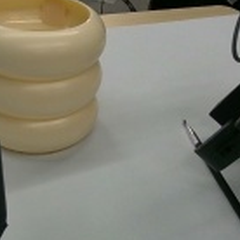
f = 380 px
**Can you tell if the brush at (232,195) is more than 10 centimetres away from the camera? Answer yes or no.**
Yes.

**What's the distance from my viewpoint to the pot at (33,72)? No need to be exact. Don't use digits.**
Twenty-five centimetres.

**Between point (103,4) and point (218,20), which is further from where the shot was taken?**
Point (103,4).

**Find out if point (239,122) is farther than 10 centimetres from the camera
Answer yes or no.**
Yes.

